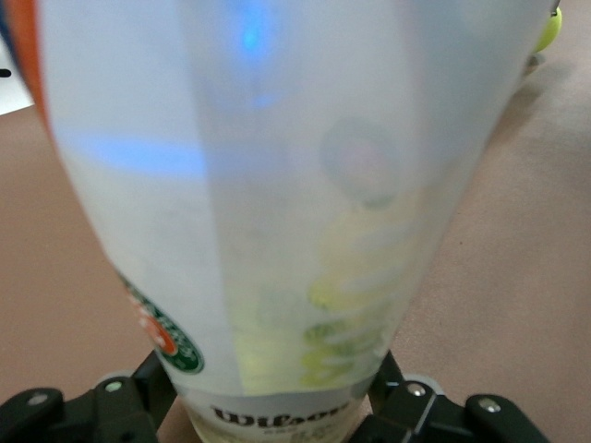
To be in line with the can at column 277, row 202, the fingertips should slide 7 millimeters to the right.
Relative to where the jaws point in the wrist view, the can at column 277, row 202 is 75 millimeters up.
